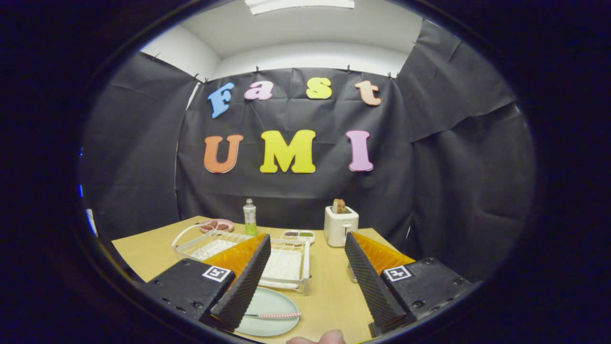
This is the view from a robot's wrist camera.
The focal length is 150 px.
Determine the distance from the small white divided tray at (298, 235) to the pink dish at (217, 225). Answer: Around 17 in
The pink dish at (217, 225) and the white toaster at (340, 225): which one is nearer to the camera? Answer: The white toaster
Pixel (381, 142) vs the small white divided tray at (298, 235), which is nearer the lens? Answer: The small white divided tray at (298, 235)
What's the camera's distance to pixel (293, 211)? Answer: Around 34 in
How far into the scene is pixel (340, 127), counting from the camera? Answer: Around 35 in
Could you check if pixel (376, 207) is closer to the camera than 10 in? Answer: No
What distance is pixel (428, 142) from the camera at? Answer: Around 27 in
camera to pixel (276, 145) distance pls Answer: Around 35 in
